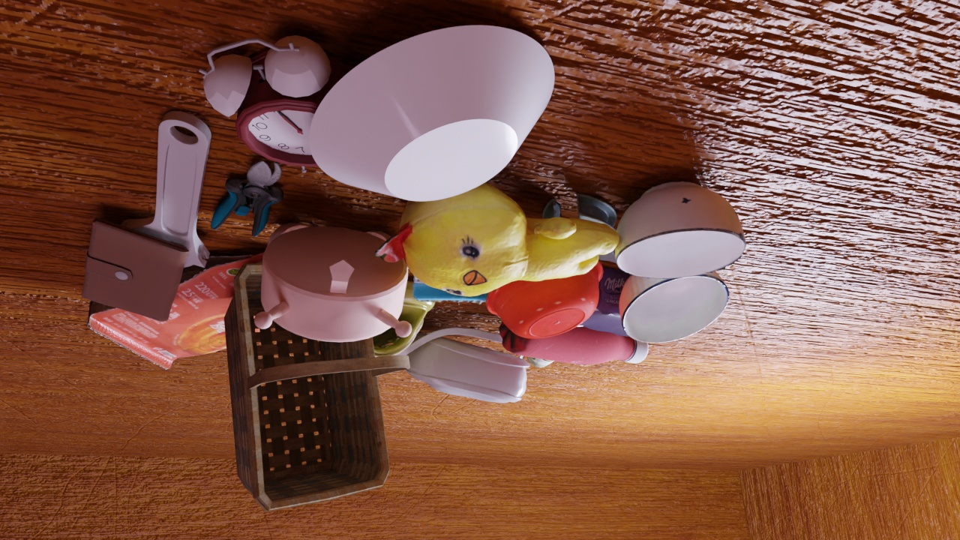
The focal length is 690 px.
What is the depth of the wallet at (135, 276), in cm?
68.3
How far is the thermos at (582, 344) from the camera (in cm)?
94.8
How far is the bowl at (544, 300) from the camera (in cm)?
72.4
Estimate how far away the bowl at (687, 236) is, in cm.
62.8
